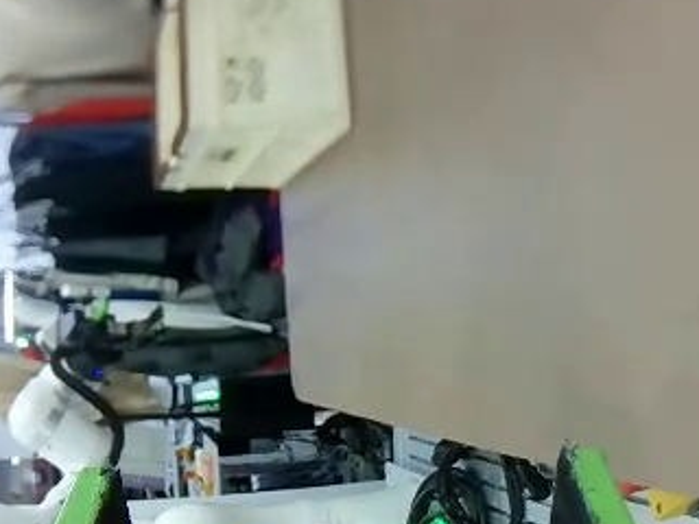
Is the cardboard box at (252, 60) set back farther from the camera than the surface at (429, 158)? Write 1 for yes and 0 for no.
1
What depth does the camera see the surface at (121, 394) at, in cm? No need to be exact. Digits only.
199
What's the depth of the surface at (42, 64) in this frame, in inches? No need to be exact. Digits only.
91
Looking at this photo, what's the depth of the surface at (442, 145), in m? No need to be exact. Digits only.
0.72
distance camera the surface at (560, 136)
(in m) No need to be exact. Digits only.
0.54
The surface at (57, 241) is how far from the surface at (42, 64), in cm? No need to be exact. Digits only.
66
